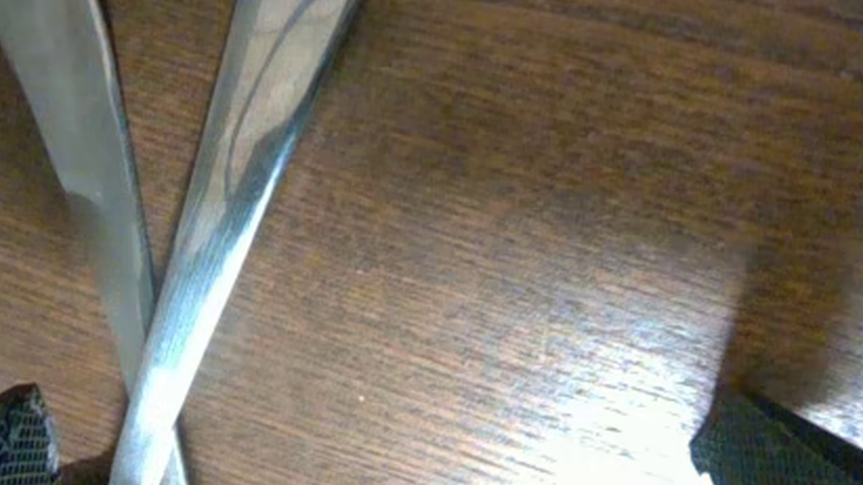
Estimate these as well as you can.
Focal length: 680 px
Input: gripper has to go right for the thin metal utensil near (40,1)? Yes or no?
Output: no
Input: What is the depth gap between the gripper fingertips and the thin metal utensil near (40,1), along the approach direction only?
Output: The approach-axis offset between the TCP and the thin metal utensil near (40,1) is 2.9 cm.
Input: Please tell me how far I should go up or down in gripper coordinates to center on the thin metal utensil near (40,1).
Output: For the arm to point straight at the thin metal utensil near (40,1), its up/down shift in the gripper's frame is 5.3 cm up.
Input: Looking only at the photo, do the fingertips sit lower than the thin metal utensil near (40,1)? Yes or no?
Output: Yes.
